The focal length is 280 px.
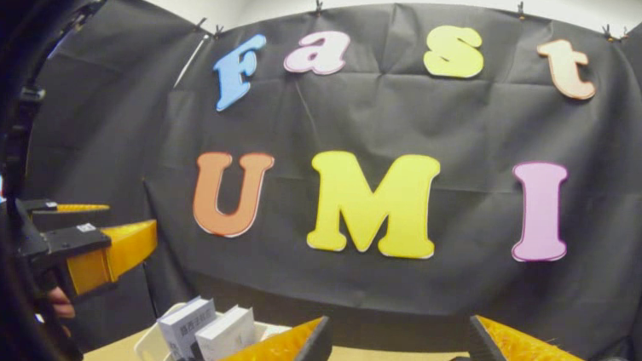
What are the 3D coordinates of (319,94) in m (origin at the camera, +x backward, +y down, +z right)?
(-0.842, -0.301, -0.017)

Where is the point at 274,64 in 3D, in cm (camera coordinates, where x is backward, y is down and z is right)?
(-92.8, -47.0, -19.1)

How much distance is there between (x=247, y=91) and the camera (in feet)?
3.090

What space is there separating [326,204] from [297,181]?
0.373ft

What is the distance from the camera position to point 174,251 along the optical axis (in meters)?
0.937

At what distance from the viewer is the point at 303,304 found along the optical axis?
0.719 meters

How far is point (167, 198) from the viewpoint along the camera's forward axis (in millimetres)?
994

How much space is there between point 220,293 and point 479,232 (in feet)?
2.702

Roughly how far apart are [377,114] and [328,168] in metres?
0.220

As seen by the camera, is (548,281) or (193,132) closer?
(548,281)

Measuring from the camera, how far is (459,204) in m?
0.648

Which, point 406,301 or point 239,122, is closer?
point 406,301

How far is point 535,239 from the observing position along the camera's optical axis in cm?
54.1

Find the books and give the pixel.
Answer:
(205,329)

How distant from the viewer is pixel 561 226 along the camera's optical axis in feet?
1.709

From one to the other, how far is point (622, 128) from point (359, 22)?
3.121 ft

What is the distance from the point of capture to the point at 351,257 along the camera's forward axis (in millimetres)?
713

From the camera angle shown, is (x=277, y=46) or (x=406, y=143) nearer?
(x=406, y=143)
